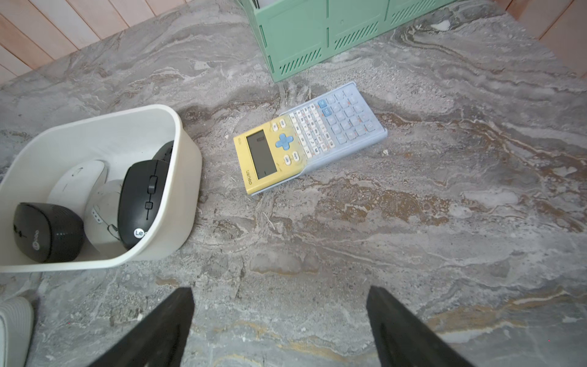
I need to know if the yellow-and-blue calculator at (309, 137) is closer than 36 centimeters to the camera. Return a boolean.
true
